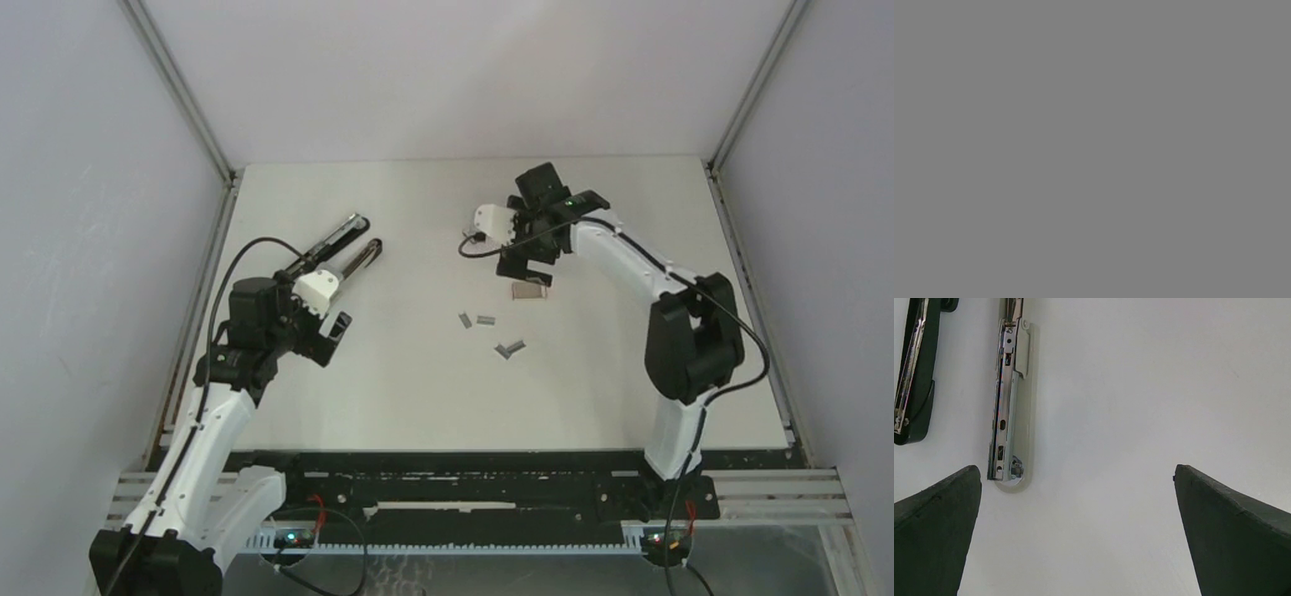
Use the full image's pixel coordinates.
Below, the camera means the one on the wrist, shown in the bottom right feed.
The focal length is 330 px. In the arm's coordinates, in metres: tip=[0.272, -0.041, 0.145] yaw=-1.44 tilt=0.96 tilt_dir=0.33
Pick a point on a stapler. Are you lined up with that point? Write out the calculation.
Stapler: pixel (1006, 401)
Spot straight below the gripper: (1123, 462)
Gap right in the image ≈ -0.093 m
Gap up in the image ≈ 0.052 m
Image right, in the arm's axes = (cos(yaw), sin(yaw)) = (cos(-1.44), sin(-1.44)) = (0.130, -0.991)
Image up, in the arm's axes = (-sin(yaw), cos(yaw)) = (0.991, 0.130)
Move = gap right · image right + gap up · image up = -0.093 · (0.130, -0.991) + 0.052 · (0.991, 0.130) = (0.039, 0.099) m
Target = tip + move = (0.272, -0.041) + (0.039, 0.099) = (0.311, 0.058) m
Length of the move = √(0.039² + 0.099²) = 0.106 m
Lined up (within 0.02 m)? 0.106 ≥ 0.02, so no
